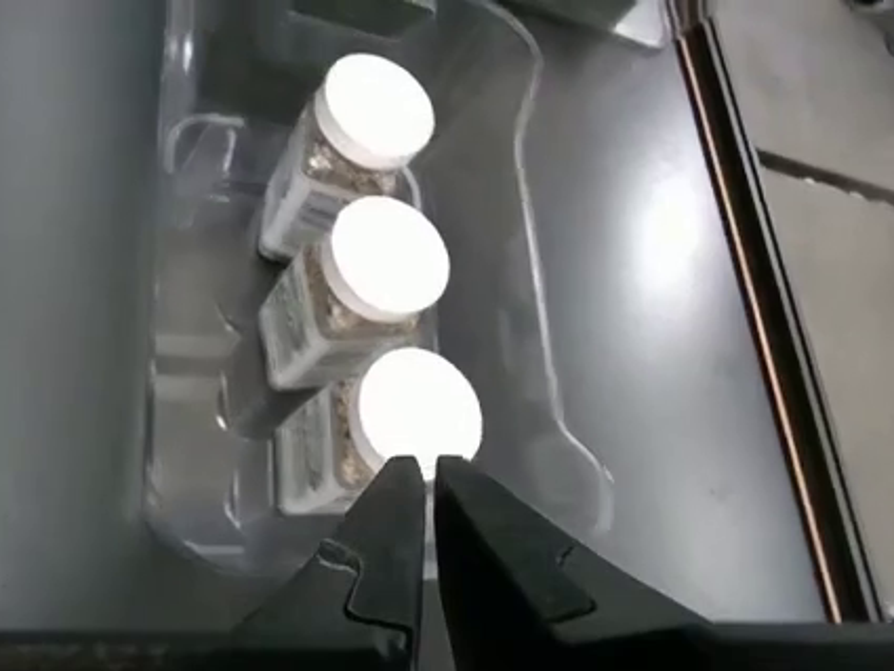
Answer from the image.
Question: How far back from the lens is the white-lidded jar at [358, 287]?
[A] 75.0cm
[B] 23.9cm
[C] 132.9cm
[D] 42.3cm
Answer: B

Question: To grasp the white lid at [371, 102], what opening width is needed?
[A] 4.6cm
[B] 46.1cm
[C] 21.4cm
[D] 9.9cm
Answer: A

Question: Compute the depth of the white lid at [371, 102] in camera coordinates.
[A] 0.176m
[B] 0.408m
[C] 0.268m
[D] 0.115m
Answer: C

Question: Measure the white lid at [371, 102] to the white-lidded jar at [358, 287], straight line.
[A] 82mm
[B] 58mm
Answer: A

